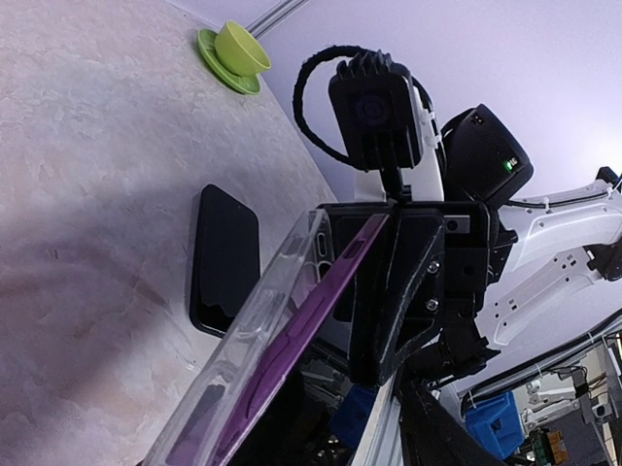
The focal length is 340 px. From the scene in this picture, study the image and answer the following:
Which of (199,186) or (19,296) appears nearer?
(19,296)

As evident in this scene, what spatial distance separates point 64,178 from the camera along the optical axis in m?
0.19

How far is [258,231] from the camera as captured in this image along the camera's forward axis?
1.135 ft

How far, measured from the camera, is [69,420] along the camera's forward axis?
12.2cm

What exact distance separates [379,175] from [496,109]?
1.912 feet

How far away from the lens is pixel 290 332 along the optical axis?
0.07 metres

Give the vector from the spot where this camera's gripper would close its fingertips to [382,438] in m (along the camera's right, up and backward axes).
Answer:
(0.082, -0.193, -0.259)

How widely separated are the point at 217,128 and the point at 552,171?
2.056 ft

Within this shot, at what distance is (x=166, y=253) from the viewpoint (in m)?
0.24

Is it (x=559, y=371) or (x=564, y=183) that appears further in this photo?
(x=559, y=371)

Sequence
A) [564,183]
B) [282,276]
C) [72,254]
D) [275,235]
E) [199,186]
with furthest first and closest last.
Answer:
[564,183], [275,235], [199,186], [72,254], [282,276]

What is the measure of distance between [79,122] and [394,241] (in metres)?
0.24

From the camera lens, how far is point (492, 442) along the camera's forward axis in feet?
2.06

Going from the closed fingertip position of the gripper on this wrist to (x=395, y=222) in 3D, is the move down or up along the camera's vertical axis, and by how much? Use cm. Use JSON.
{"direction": "up", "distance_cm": 5.6}

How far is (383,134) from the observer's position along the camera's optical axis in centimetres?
14.6

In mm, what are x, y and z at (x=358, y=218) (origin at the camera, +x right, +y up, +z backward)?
(23, 7, -168)

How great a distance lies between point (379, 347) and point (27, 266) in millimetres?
181

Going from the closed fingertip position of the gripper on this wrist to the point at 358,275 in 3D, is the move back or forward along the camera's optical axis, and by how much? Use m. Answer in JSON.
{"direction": "forward", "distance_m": 0.035}

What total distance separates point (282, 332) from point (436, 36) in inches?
28.96

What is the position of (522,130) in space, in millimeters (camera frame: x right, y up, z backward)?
(422, 207, -580)

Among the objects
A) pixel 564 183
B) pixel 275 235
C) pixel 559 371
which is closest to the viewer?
pixel 275 235

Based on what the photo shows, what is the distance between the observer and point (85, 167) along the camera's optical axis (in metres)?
0.21

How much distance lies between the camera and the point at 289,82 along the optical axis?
2.436 feet

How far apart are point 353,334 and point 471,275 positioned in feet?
0.29

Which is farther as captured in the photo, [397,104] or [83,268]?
[83,268]

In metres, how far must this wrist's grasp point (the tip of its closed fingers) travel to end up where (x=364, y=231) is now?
0.06

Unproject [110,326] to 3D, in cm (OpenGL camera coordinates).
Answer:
(-11.8, -5.4, -17.2)
